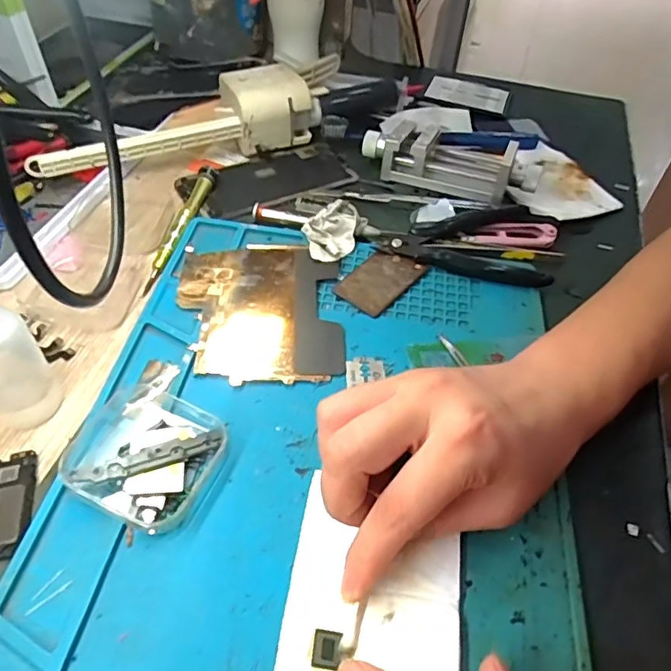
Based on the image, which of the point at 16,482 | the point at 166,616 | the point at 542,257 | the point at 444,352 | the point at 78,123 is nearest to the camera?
the point at 166,616

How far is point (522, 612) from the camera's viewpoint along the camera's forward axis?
235 mm

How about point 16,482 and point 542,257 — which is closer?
point 16,482

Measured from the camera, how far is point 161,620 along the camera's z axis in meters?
0.227

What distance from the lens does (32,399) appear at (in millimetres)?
283

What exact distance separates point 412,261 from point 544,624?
23.0cm

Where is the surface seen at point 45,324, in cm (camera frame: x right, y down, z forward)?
(-17.6, -0.7, 33.2)

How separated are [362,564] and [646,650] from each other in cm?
12.8

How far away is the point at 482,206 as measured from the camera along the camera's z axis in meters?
0.416

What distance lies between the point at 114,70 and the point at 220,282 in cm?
33.4

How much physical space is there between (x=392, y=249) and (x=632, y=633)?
25.5cm

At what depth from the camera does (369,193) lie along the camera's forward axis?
43.4 cm

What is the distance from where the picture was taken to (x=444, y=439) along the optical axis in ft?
0.708

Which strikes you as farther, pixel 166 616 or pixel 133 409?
pixel 133 409

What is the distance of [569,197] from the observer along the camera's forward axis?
43.5 cm

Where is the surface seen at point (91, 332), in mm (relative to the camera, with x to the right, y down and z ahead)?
(-148, -2, 333)

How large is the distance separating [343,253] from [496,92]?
11.60 inches

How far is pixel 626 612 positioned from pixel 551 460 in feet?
0.248

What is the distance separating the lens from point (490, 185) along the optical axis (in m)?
0.417

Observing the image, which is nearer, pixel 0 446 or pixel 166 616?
pixel 166 616

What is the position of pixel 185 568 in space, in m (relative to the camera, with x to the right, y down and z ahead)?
(-0.066, 0.103, 0.241)

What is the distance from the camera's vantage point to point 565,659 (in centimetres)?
22.3

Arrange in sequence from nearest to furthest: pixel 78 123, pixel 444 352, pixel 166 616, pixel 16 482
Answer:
pixel 166 616 < pixel 16 482 < pixel 444 352 < pixel 78 123
